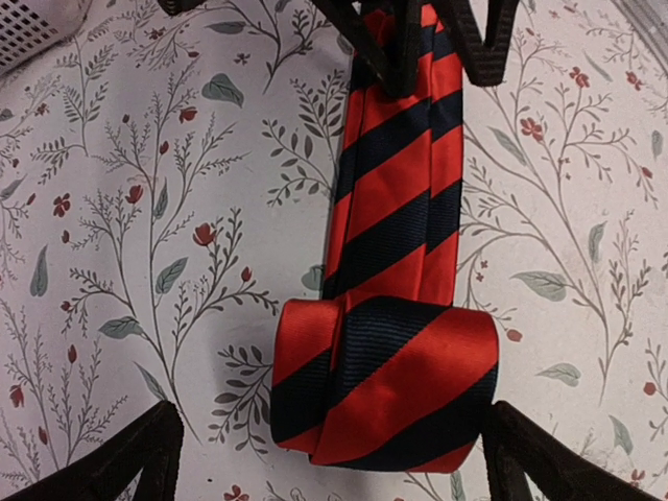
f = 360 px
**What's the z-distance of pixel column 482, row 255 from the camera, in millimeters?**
Around 157 mm.

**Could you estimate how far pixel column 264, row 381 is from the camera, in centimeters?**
Around 14.8 cm.

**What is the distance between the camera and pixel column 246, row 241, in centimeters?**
Around 16.5 cm.

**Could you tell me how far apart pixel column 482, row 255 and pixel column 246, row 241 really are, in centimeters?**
Around 11.2 cm.

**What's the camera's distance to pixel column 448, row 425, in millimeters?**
Around 94 mm.

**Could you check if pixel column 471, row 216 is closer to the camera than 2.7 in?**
No.

